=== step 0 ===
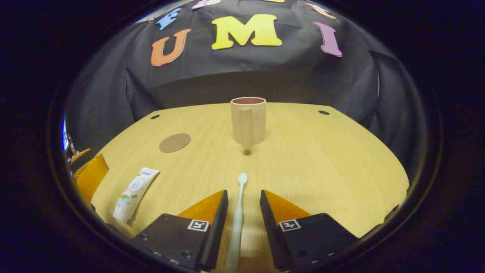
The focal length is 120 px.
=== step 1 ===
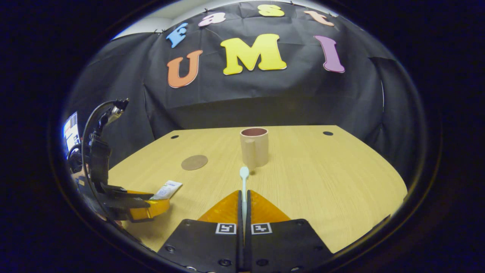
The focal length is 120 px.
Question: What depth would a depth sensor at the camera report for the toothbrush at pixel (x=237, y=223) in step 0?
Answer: I'd estimate 11.9cm.

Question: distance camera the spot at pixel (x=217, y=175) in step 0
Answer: 20.3cm.

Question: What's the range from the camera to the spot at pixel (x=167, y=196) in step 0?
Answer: The camera is 15.5cm from the spot at pixel (x=167, y=196) in step 0.

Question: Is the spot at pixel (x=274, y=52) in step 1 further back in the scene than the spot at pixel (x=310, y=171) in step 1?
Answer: yes

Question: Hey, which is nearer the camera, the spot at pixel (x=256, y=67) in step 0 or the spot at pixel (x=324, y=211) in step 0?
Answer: The spot at pixel (x=324, y=211) in step 0, by the look of it.

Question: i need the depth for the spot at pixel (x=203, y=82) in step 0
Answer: That's 54.4cm.

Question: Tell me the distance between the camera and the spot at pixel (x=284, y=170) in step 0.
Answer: The spot at pixel (x=284, y=170) in step 0 sits about 20.6cm away.

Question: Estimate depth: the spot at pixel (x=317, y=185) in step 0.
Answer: Around 16.5cm.

